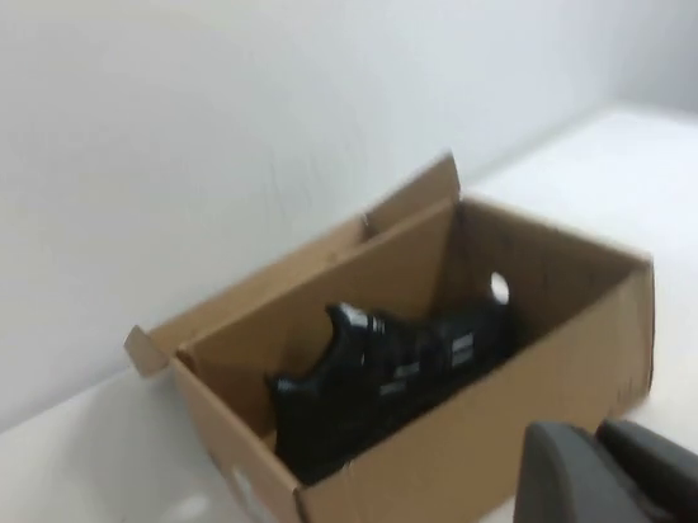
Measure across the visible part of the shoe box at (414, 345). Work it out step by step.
Physical span ≈ 34.4 cm
Endpoints: (227, 482), (573, 230)
Apparent span = sqrt((573 - 227)^2 + (482 - 230)^2) = 428 px
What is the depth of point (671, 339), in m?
0.69
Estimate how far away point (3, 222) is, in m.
0.74
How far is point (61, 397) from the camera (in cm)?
85.2
